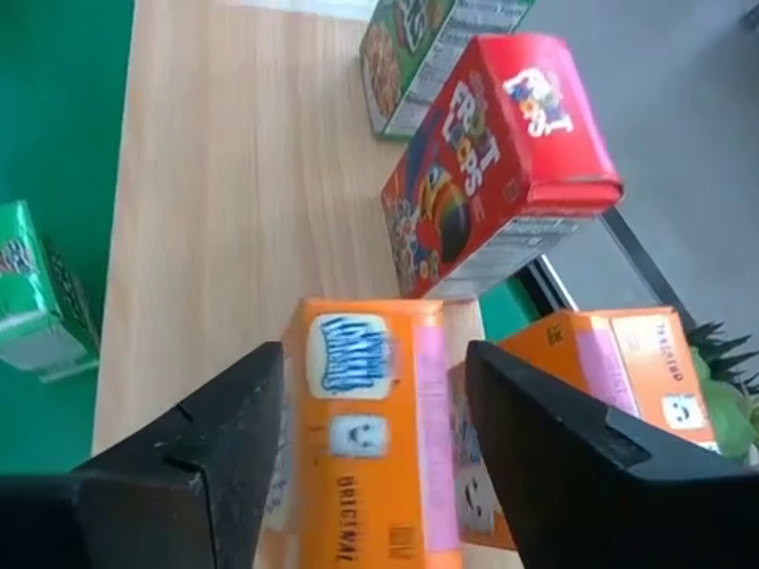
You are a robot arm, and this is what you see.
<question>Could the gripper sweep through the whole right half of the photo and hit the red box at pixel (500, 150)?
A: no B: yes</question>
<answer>B</answer>
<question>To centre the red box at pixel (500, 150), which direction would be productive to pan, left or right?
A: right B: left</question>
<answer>A</answer>
